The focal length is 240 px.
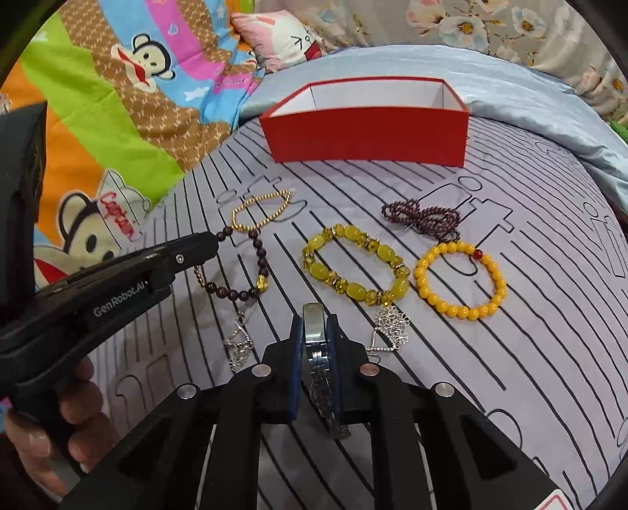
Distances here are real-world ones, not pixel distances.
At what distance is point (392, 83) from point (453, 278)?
12.98 inches

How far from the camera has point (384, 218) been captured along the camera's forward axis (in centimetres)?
19.0

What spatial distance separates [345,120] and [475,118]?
0.256 meters

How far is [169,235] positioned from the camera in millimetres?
252

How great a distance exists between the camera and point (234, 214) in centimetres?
23.6

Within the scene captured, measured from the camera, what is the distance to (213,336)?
0.532ft

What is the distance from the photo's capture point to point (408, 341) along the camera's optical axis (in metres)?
0.131

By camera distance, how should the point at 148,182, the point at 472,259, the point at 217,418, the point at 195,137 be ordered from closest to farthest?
the point at 217,418, the point at 472,259, the point at 148,182, the point at 195,137

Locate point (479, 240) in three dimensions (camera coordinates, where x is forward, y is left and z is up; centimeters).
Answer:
(15.5, -12.5, 1.8)

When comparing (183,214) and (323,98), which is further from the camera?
(323,98)

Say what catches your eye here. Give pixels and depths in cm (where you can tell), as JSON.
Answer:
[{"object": "orange bead bracelet", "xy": [461, 281]}, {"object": "yellow stone bracelet", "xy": [355, 265]}, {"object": "maroon bead strand", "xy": [424, 218]}, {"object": "silver metal watch", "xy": [316, 334], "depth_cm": 11.5}]

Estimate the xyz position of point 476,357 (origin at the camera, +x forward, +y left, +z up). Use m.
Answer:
(0.112, -0.094, -0.055)

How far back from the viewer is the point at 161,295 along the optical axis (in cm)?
8.6

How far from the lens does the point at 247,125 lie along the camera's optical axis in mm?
429

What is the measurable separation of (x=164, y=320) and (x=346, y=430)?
171mm

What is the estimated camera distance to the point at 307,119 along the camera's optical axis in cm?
22.4

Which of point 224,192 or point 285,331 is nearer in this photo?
point 285,331

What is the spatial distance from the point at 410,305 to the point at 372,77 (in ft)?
1.169
